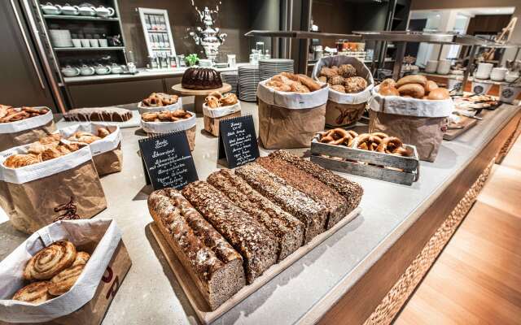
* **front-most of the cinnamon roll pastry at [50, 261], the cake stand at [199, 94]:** the cinnamon roll pastry
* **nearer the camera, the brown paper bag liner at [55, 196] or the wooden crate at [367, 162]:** the brown paper bag liner
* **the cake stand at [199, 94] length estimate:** 270 millimetres
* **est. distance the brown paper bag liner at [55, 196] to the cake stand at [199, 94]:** 834 millimetres
